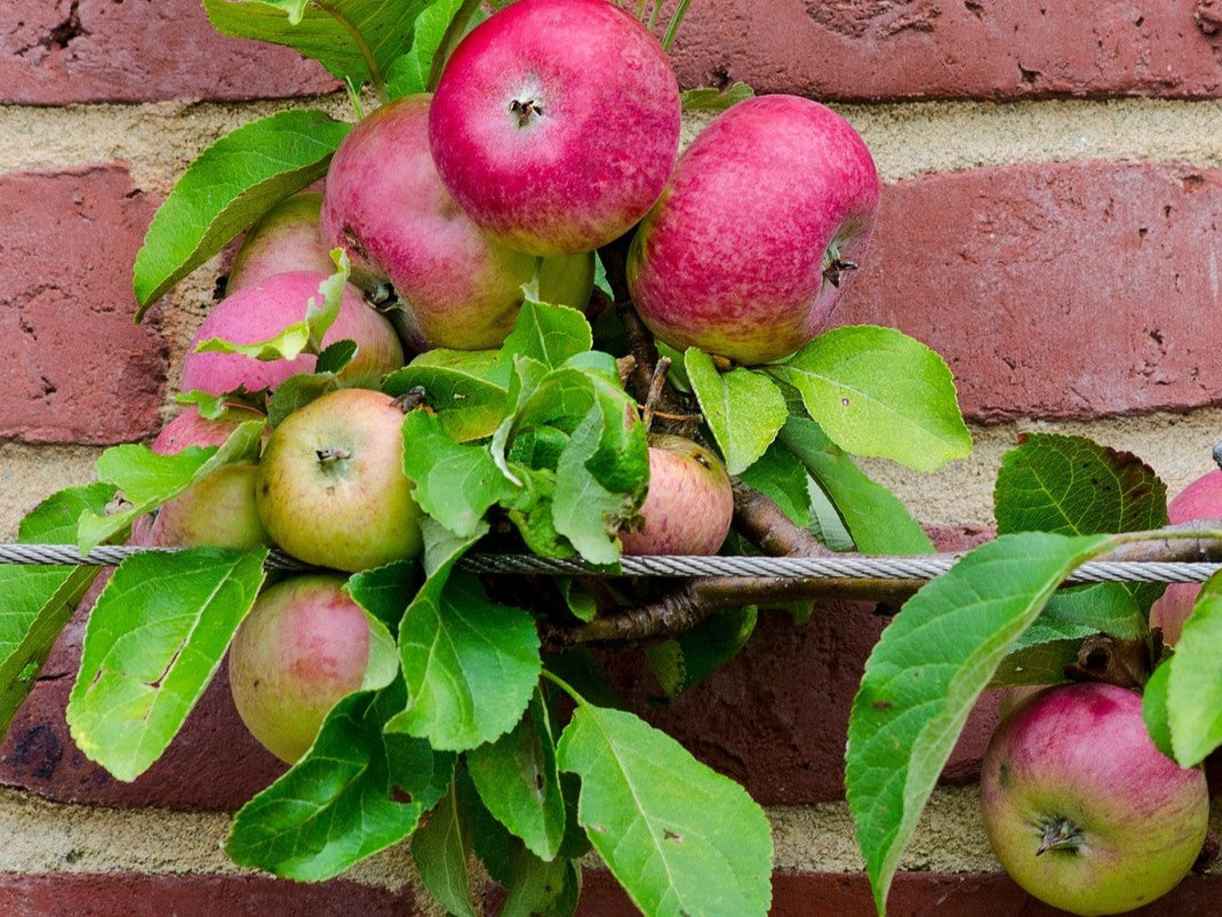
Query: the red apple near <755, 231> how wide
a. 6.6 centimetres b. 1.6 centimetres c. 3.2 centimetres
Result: a. 6.6 centimetres
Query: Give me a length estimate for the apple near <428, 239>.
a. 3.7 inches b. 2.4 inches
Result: b. 2.4 inches
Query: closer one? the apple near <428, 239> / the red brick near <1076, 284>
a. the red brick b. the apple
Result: b. the apple
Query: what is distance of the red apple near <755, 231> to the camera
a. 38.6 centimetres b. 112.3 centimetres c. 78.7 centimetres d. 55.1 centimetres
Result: d. 55.1 centimetres
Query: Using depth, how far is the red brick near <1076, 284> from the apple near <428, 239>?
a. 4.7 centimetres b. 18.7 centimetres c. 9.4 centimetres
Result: b. 18.7 centimetres
